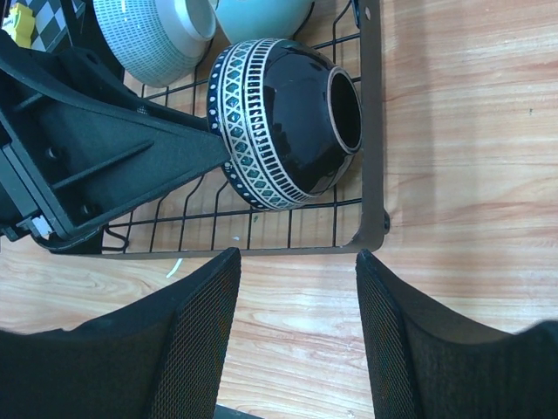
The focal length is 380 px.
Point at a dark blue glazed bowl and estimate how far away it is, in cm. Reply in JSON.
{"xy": [283, 98], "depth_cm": 19.8}
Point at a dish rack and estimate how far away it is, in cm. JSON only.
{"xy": [199, 222], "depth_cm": 34.9}
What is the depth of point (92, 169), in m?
0.17
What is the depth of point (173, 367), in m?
0.08
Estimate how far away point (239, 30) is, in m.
0.26
